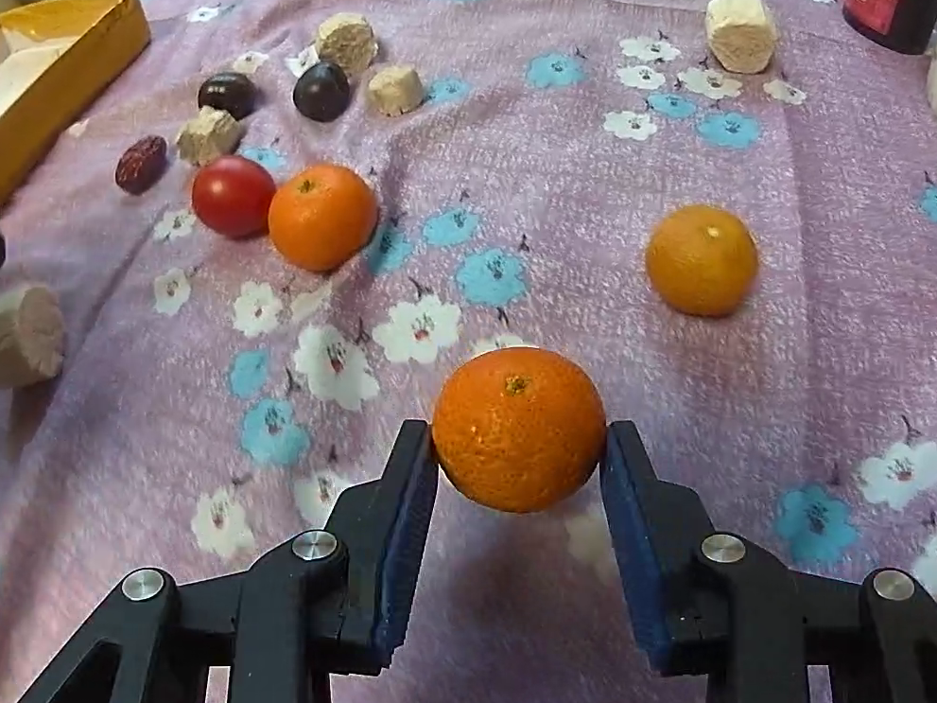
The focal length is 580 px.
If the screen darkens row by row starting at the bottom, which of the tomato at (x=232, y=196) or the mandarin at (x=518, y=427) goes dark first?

The mandarin

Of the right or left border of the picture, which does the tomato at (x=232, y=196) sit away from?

Right

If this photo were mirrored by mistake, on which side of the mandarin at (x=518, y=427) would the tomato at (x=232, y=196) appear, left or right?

Right

